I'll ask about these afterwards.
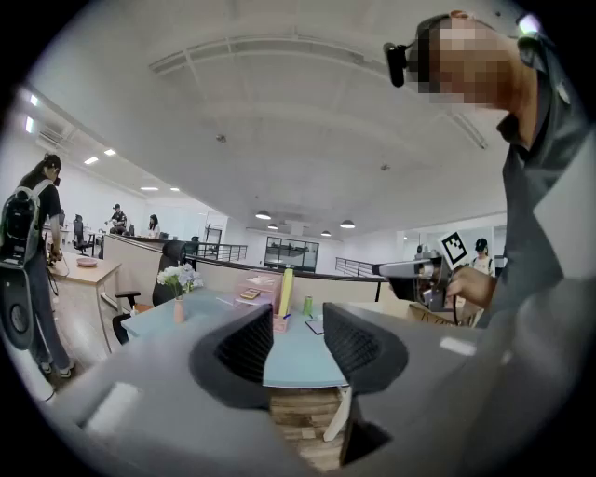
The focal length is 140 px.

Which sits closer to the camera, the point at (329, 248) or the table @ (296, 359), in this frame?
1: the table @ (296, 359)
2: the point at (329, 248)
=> 1
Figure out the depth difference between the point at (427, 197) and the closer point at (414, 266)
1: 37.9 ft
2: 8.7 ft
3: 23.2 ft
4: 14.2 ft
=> 2
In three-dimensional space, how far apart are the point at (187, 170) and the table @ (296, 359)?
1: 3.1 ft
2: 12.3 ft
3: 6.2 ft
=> 2
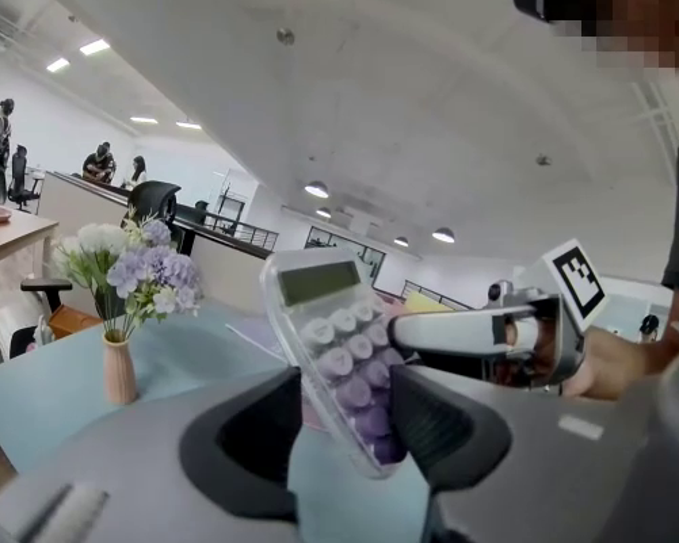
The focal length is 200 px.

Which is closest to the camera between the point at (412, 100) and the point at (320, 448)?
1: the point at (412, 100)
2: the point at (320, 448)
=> 2
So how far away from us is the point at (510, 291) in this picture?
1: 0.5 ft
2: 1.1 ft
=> 1
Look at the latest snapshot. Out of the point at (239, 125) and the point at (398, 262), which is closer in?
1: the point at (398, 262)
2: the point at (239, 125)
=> 2
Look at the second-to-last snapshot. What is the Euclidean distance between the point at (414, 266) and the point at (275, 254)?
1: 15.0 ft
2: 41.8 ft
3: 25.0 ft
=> 3
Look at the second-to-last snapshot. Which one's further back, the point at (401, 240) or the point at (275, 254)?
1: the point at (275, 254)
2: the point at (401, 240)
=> 1
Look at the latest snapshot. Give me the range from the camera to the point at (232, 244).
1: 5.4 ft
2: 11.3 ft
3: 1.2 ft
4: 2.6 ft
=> 4
